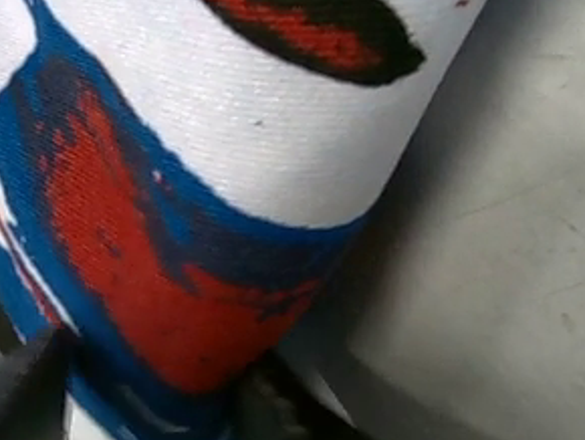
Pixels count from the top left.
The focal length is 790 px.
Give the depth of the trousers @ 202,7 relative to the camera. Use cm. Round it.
9
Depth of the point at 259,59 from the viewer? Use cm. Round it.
9
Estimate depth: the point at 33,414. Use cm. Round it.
10
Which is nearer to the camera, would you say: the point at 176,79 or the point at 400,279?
point at 176,79
